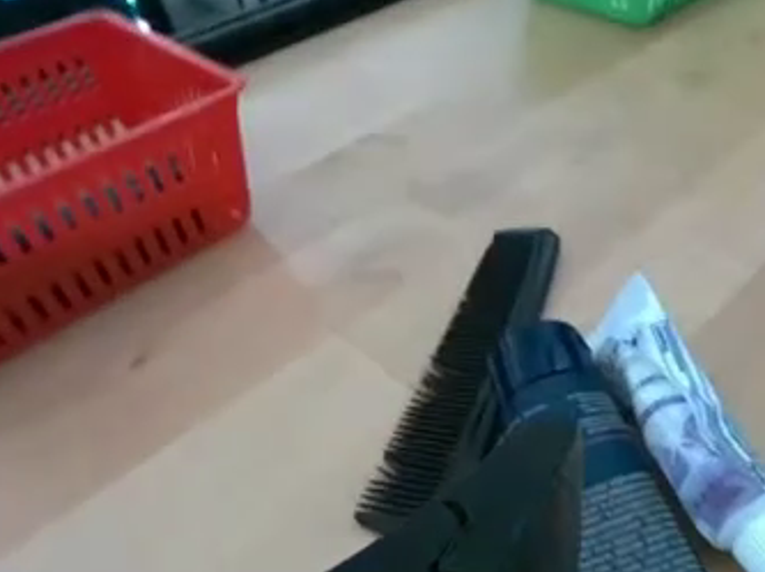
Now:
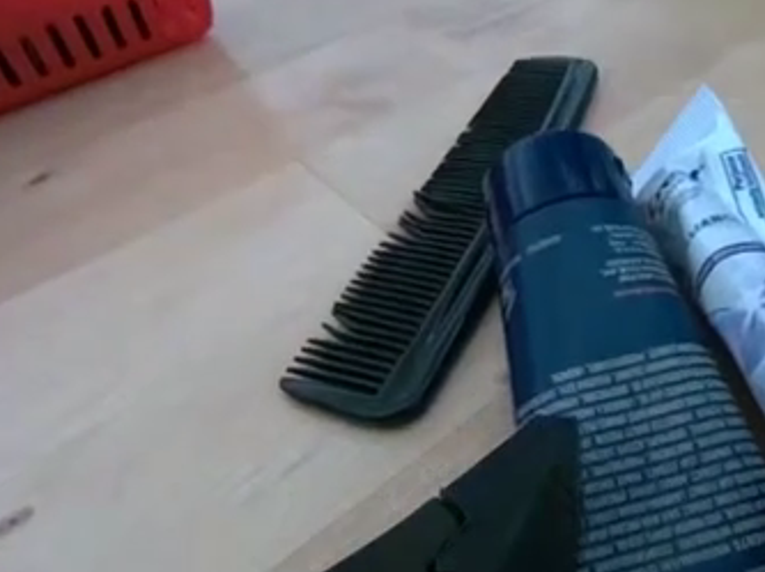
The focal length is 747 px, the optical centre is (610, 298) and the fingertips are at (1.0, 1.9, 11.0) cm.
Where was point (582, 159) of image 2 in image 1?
[556, 343]
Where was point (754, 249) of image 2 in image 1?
[676, 400]
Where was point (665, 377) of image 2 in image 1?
[622, 498]
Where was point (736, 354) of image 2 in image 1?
[668, 477]
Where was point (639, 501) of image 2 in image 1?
out of view
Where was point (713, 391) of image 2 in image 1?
[655, 504]
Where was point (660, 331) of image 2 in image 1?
[617, 466]
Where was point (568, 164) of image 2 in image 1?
[546, 348]
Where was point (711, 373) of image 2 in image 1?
[653, 491]
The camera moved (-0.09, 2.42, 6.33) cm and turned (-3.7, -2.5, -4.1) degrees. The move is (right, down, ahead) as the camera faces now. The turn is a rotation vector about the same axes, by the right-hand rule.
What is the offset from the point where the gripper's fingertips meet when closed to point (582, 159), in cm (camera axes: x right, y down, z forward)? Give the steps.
Match in image 1: (556, 343)
Lens distortion: small
With the camera's turn undone = (556, 343) rotated by (3.7, 2.5, 4.1) degrees = (587, 292)
Shift in y = 292 - 159 = 133 px
Pixels from centre = 292 - 298 = -6 px
Depth = (focal length * move down - pixels from centre * move ahead) / shift = (747 * 2.42 - (-6) * 6.33) / 133 = (1807.74 - (-37.98)) / 133 = 1845.72 / 133 = 13.9 cm
Right of the camera = (x - centre x) * depth / focal length = (582 - 610) * 13.9 / 747 = -0.5 cm
Down from the camera = (y - centre y) * depth / focal length = (159 - 298) * 13.9 / 747 = -2.6 cm
Offset = (right, down, depth) - fingertips = (-0.5, -2.6, 13.9) - (1.0, 1.9, 11.0) = (-1.5, -4.5, 2.9) cm
Is that point where the fingertips would close? no
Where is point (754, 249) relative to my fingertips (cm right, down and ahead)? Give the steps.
Match in image 1: (676, 400)
Lens distortion: small
With the camera's turn undone = (676, 400) rotated by (3.7, 2.5, 4.1) degrees = (703, 357)
Shift in y = 357 - 249 = 108 px
Pixels from centre = 357 - 298 = 59 px
Depth = (focal length * move down - pixels from centre * move ahead) / shift = (747 * 2.42 - 59 * 6.33) / 108 = (1807.74 - 373.47) / 108 = 1434.27 / 108 = 13.3 cm
Right of the camera = (x - centre x) * depth / focal length = (754 - 610) * 13.3 / 747 = 2.6 cm
Down from the camera = (y - centre y) * depth / focal length = (249 - 298) * 13.3 / 747 = -0.9 cm
Offset = (right, down, depth) - fingertips = (2.6, -0.9, 13.3) - (1.0, 1.9, 11.0) = (1.6, -2.8, 2.3) cm
Is that point where the fingertips would close? no
